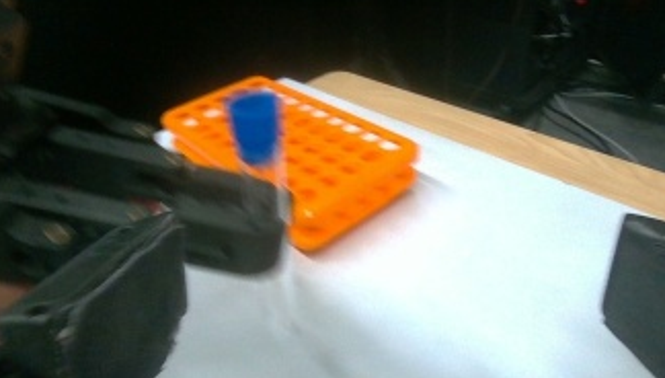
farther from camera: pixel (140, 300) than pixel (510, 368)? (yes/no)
no
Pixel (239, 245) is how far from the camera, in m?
approx. 0.145 m
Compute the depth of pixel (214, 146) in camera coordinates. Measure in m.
approx. 0.394 m
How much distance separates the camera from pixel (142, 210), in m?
approx. 0.143 m
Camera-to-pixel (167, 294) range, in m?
approx. 0.084 m
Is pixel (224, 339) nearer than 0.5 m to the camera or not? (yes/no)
yes
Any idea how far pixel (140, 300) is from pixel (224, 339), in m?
approx. 0.227 m
